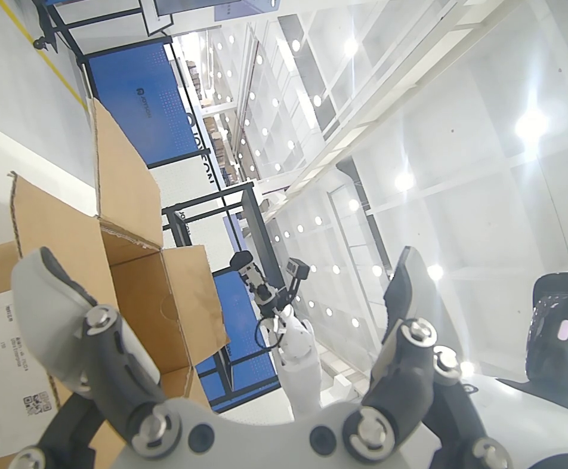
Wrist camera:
> How much distance separates the camera from the printed label at (13, 360) in m?
0.19 m
> Can you tell if point (463, 297) is closer to the camera than point (365, 271)? (yes/no)
Yes
> What distance is point (229, 86) from the camera at in m?
5.93 m
> What is the Euclidean distance between point (437, 6) and point (349, 298) in m?
5.69 m
> How far from the printed label at (13, 360) is point (509, 264) in m?
5.68 m
